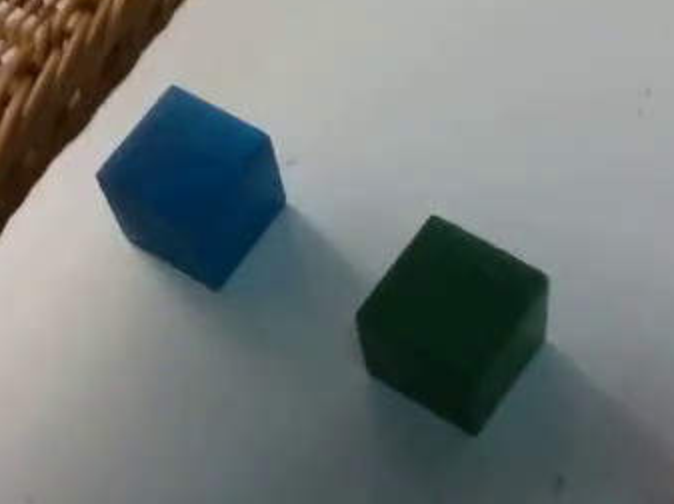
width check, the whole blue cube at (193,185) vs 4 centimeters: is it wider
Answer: yes
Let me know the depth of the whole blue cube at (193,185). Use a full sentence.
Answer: The depth at the whole blue cube at (193,185) is 44.3 centimeters.
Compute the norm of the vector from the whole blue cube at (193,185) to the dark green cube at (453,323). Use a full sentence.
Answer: The direct distance between the whole blue cube at (193,185) and the dark green cube at (453,323) works out to 11.0 centimeters.
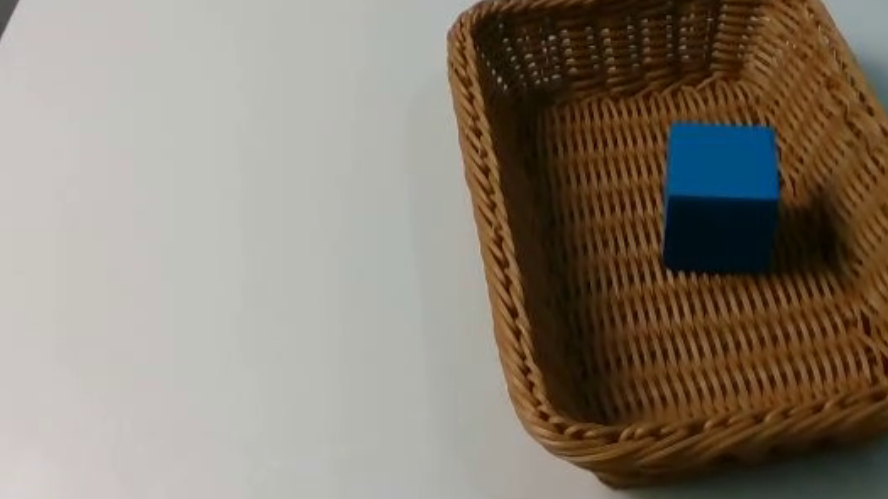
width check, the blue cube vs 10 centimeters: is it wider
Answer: no
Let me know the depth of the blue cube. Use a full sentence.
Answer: The depth at the blue cube is 46.4 centimeters.
